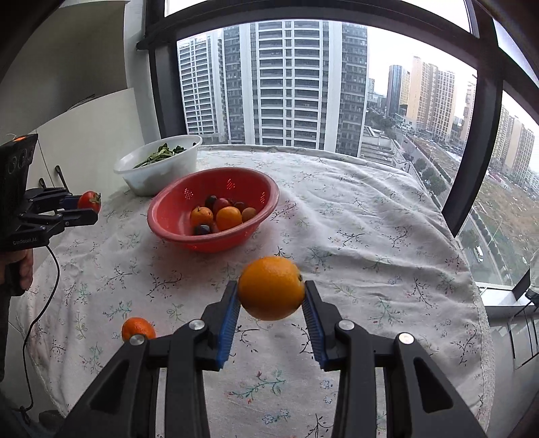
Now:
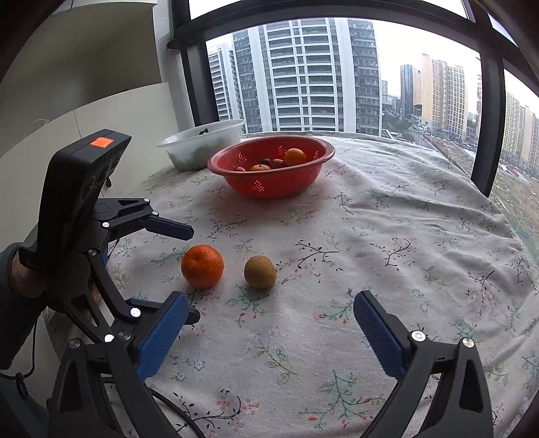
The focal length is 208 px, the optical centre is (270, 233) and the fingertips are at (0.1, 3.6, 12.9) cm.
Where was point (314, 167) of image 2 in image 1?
[249, 225]
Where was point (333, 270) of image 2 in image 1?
[248, 351]
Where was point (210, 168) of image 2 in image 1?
[147, 221]
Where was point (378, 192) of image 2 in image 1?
[321, 250]
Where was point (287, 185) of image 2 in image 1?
[220, 245]
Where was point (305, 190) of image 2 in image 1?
[243, 243]
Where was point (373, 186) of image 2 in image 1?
[318, 241]
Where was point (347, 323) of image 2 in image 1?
[251, 403]
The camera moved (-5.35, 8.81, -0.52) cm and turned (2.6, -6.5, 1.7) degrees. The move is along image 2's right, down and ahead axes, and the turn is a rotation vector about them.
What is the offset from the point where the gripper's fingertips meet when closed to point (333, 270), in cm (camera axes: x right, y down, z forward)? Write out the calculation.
Same point in image 1: (248, 351)
Lens distortion: too large to triangulate
Depth by eye ≈ 17.5 cm
Right of the camera ≈ 5.5 cm
Down from the camera ≈ 3.2 cm
Offset = (right, down, depth) - fingertips = (5.5, 3.2, 17.5) - (0.1, 3.6, 12.9) = (5.4, -0.4, 4.6) cm
Would the fingertips close on that exact spot? no
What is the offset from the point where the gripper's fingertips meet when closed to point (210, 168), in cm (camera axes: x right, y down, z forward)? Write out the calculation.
Same point in image 1: (147, 221)
Lens distortion: large, but it has little effect on this depth
Without the rotation = (147, 221) rotated by (-2.6, 6.5, -1.7) degrees = (177, 234)
Parallax in y = 234 - 168 = 66 px
Pixels from centre = 234 - 233 = 1 px
Depth = (focal length · move down - pixels from centre · move ahead) / parallax = (208 · 8.81 - 1 · (-0.52)) / 66 = (1832.48 - (-0.52)) / 66 = 1833 / 66 = 27.8 cm
Right of the camera ≈ -8.6 cm
Down from the camera ≈ -9.2 cm
Offset = (right, down, depth) - fingertips = (-8.6, -9.2, 27.8) - (0.1, 3.6, 12.9) = (-8.7, -12.8, 14.9) cm
Would the fingertips close on that exact spot? no
